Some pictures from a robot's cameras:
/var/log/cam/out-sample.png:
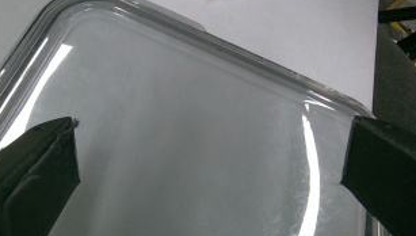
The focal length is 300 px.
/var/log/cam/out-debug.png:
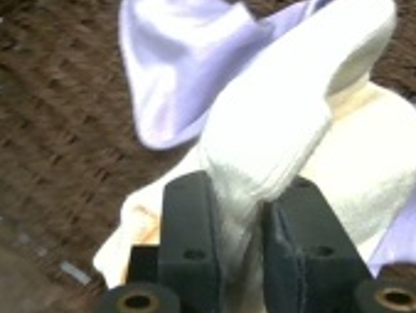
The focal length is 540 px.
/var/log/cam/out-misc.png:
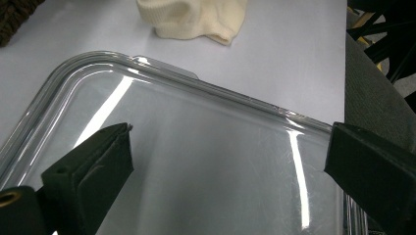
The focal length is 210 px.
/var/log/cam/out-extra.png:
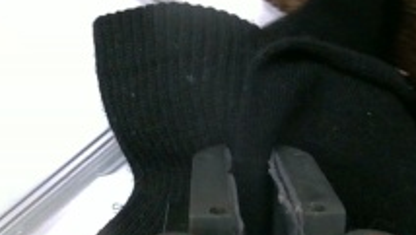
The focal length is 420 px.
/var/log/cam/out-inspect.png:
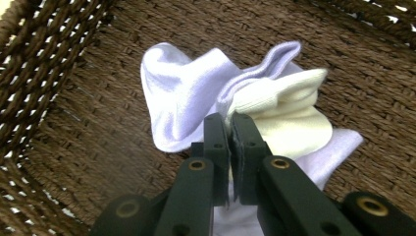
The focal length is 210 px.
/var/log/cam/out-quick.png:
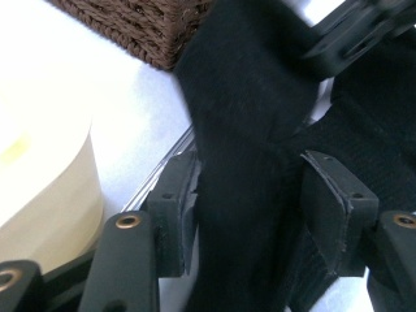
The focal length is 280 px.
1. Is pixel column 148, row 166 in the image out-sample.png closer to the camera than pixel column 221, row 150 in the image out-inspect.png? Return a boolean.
False
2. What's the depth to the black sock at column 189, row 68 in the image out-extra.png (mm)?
Around 112 millimetres.
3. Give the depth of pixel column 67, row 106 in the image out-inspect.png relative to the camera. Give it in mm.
Around 187 millimetres.
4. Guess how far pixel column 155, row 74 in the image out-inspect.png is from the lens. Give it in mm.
Around 145 millimetres.
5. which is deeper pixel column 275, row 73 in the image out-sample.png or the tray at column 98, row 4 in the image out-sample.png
Pixel column 275, row 73 in the image out-sample.png.
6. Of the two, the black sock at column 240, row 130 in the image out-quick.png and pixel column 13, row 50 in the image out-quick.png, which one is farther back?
Pixel column 13, row 50 in the image out-quick.png.
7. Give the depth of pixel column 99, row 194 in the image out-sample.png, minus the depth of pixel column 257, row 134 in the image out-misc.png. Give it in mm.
-21 millimetres.
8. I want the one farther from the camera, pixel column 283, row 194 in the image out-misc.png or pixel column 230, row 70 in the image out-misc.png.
Pixel column 230, row 70 in the image out-misc.png.
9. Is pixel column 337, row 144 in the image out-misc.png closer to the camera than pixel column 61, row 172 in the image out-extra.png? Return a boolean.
True
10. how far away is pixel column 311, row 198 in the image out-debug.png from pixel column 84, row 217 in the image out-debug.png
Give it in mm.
Around 176 millimetres.
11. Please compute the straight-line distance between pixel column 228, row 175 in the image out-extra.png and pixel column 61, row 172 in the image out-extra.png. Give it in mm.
Around 110 millimetres.
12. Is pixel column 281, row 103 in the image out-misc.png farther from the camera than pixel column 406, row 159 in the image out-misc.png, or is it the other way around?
Pixel column 281, row 103 in the image out-misc.png.
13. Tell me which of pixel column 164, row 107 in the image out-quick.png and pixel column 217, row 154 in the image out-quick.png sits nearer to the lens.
Pixel column 217, row 154 in the image out-quick.png.
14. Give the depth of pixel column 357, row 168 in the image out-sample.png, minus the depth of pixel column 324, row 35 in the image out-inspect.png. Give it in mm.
-79 millimetres.
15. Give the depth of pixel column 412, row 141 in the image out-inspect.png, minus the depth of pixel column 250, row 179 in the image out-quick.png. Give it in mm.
52 millimetres.
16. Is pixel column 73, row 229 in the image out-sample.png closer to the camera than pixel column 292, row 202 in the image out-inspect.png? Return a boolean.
False
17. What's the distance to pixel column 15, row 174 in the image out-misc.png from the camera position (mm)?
Around 99 millimetres.
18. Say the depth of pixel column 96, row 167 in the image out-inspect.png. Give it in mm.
Around 176 millimetres.
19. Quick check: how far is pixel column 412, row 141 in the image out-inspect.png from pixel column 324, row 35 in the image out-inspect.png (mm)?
Around 96 millimetres.
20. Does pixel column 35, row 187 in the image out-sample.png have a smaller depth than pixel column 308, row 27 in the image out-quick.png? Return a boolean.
True
